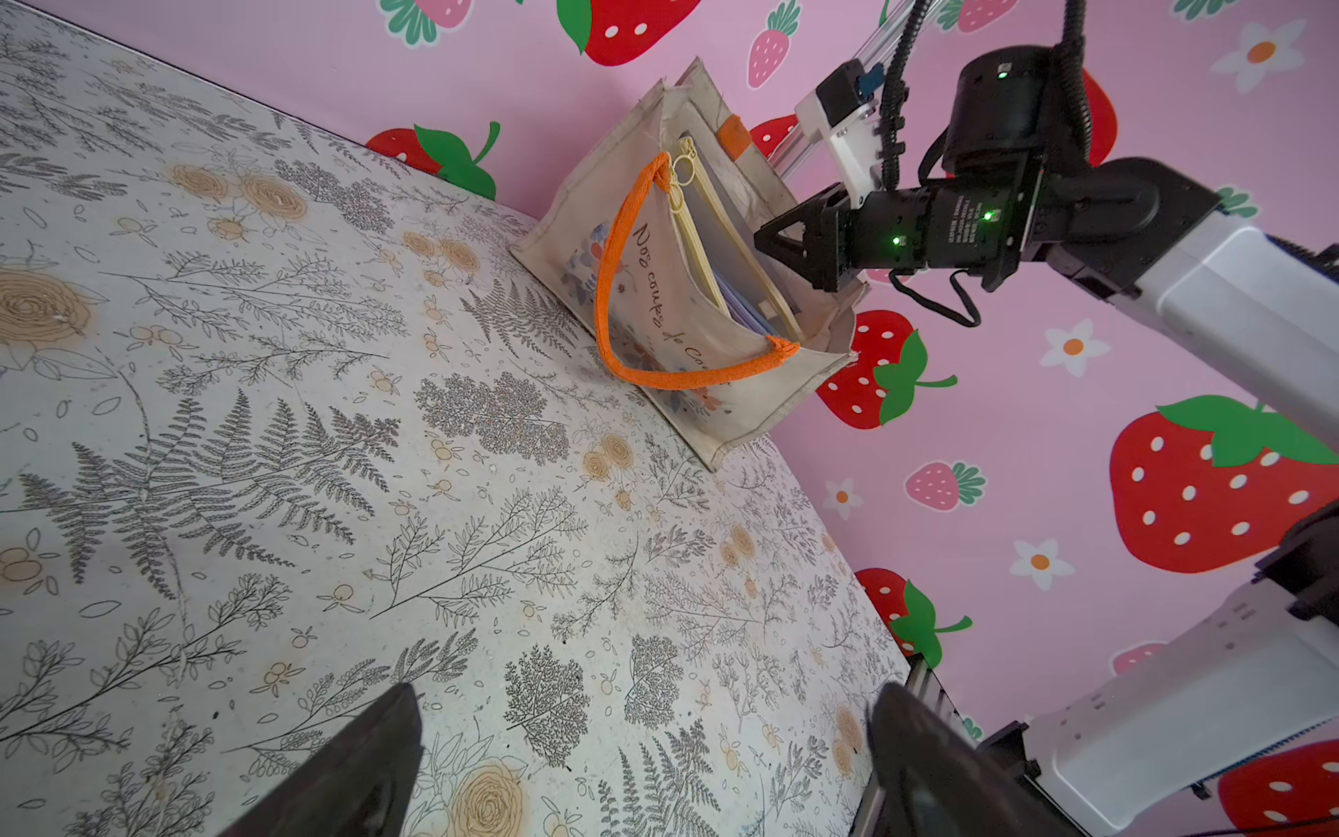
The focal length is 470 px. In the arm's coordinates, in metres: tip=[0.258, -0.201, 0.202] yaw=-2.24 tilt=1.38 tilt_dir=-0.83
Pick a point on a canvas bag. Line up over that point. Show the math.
Canvas bag: pixel (671, 333)
Going straight down, the gripper lands: below the picture
Gap right in the picture ~ 0.091 m
Gap up in the picture ~ 0.354 m
Picture right, in the arm's axes = (cos(yaw), sin(yaw)) = (cos(-2.24), sin(-2.24)) = (-0.620, -0.784)
Picture up, in the arm's axes = (-sin(yaw), cos(yaw)) = (0.784, -0.620)
Move = gap right * picture right + gap up * picture up = 0.091 * (-0.620, -0.784) + 0.354 * (0.784, -0.620) = (0.221, -0.291) m
New position = tip + move = (0.258, -0.201) + (0.221, -0.291) = (0.479, -0.492) m
Length of the move = sqrt(0.221**2 + (-0.291)**2) = 0.365 m
Already lined up (within 0.02 m)? 0.365 >= 0.02, so no
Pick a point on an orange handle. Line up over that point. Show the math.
Orange handle: pixel (657, 172)
Going straight down, the gripper lands: below the picture
Gap right in the picture ~ 0.003 m
Gap up in the picture ~ 0.371 m
Picture right, in the arm's axes = (cos(yaw), sin(yaw)) = (cos(-2.24), sin(-2.24)) = (-0.620, -0.784)
Picture up, in the arm's axes = (-sin(yaw), cos(yaw)) = (0.784, -0.620)
Move = gap right * picture right + gap up * picture up = 0.003 * (-0.620, -0.784) + 0.371 * (0.784, -0.620) = (0.289, -0.232) m
New position = tip + move = (0.258, -0.201) + (0.289, -0.232) = (0.547, -0.433) m
Length of the move = sqrt(0.289**2 + (-0.232)**2) = 0.371 m
Already lined up (within 0.02 m)? 0.371 >= 0.02, so no
